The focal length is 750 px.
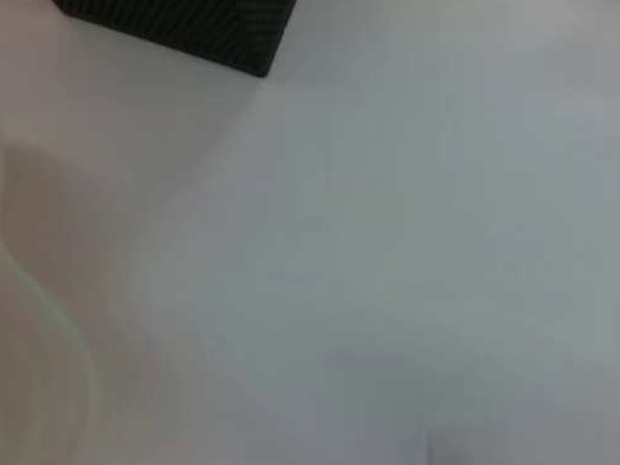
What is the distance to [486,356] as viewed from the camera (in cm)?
20.6

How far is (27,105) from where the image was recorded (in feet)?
0.781

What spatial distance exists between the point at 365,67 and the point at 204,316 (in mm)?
88

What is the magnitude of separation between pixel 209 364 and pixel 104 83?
0.093m

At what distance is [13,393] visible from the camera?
21.5 centimetres

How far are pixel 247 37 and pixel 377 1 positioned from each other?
1.92 inches

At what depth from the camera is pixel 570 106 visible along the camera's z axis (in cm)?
22.0

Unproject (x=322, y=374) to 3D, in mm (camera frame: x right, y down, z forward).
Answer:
(3, 40, 210)

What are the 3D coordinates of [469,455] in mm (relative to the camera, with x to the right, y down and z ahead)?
(42, 60, 201)

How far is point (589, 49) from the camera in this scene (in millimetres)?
223

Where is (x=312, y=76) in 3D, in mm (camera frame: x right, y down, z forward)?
(1, -47, 230)

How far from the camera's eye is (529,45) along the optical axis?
0.738 ft

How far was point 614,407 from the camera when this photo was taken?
20.0 cm

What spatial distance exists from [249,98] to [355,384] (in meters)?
0.091

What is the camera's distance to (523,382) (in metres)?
0.204

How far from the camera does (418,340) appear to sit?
0.209 metres

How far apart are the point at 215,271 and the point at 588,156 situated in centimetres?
11.1

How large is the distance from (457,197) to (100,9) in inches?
4.65
